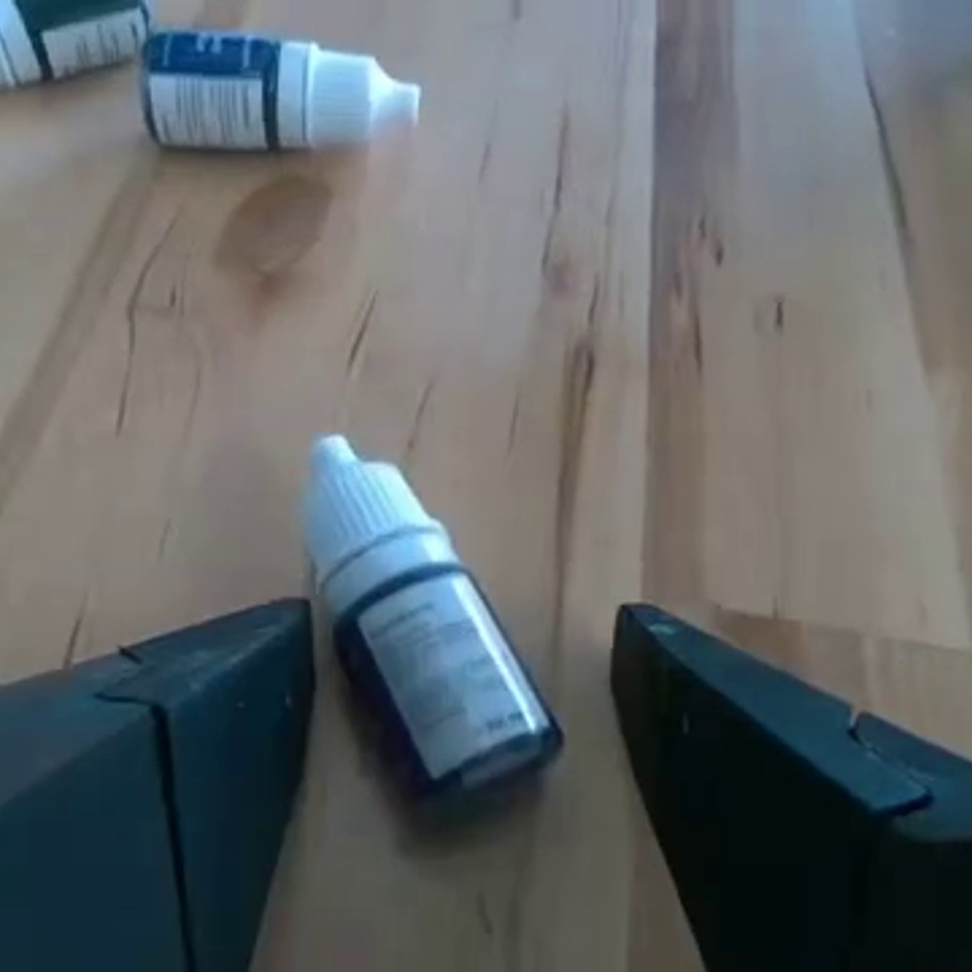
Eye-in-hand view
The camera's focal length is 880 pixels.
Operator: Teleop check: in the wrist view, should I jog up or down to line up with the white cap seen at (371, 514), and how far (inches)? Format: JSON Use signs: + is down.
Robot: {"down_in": -0.6}
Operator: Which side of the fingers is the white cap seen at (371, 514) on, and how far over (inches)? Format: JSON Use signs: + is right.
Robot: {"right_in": -0.5}
